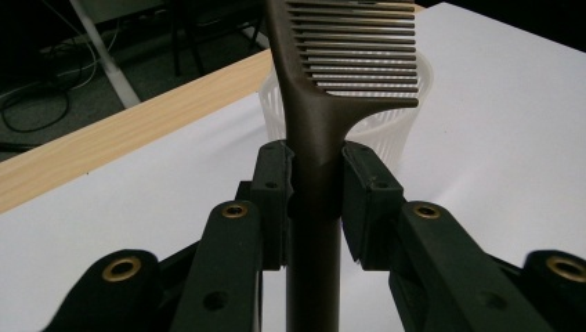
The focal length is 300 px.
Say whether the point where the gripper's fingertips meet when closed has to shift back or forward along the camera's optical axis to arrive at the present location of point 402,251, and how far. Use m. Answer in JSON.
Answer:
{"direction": "back", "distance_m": 0.039}

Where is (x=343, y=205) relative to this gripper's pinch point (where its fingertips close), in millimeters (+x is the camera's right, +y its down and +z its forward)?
(7, 11, -12)

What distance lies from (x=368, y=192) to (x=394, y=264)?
0.76 inches

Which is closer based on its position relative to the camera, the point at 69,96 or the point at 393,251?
the point at 393,251

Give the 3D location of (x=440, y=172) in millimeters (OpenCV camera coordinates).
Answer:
(140, 6, 285)

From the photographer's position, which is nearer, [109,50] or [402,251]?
[402,251]

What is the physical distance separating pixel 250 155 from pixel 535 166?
27.7 centimetres

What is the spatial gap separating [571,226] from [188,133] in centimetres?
36.1

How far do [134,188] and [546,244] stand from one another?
35.3 centimetres

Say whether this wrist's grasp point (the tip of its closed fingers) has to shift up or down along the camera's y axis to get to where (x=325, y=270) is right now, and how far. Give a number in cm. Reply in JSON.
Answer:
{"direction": "down", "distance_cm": 3.3}

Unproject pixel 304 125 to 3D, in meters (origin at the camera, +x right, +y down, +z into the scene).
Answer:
(0.004, -0.013, 0.098)

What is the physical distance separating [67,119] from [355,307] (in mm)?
1525

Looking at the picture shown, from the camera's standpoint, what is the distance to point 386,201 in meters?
0.078

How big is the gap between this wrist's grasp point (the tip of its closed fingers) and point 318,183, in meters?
0.014

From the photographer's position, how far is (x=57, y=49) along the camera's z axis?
1.574 m

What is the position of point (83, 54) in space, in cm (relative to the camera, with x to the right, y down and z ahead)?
(-112.3, -59.7, 159.2)

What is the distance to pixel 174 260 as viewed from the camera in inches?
2.73

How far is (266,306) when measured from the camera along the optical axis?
210 millimetres

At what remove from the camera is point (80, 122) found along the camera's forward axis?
4.221ft

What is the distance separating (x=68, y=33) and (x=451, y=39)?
177.3cm

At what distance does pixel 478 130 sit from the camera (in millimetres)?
319

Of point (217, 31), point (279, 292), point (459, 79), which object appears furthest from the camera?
point (217, 31)

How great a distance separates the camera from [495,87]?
36.6 centimetres

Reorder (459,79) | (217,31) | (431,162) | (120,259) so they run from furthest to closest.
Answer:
(217,31), (459,79), (431,162), (120,259)

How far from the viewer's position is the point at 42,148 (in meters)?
0.337

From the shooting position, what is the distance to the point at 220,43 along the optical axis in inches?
64.71

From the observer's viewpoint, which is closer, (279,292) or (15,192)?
(279,292)
